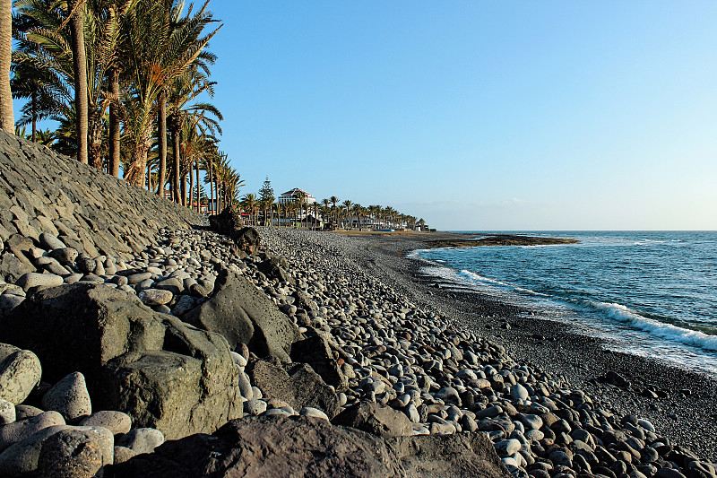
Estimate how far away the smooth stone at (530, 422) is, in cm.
554.3
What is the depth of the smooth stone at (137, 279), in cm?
620.1
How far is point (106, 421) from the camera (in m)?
2.727
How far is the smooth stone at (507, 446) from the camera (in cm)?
458.6
